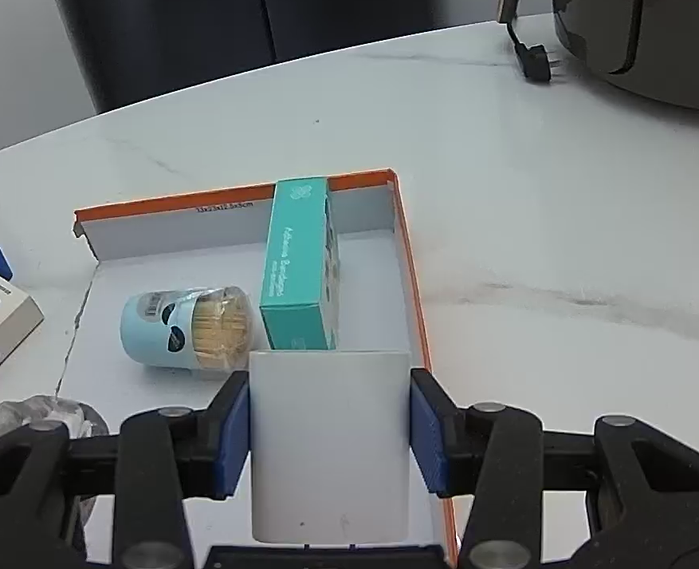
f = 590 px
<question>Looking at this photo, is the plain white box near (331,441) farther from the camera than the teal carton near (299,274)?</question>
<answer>Nope.</answer>
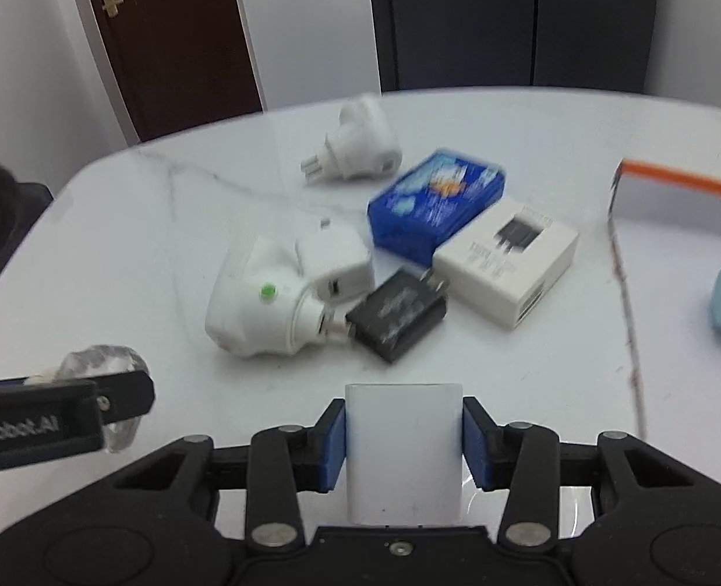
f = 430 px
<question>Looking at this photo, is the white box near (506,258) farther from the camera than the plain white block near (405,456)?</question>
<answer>Yep.</answer>
